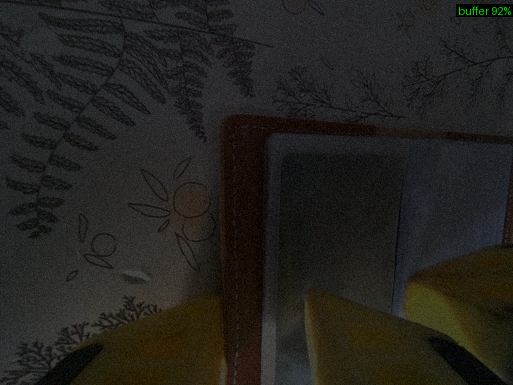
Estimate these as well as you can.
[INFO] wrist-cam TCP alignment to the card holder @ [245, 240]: left 0.006 metres / up 0.019 metres
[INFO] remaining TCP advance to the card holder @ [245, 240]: 0.007 metres
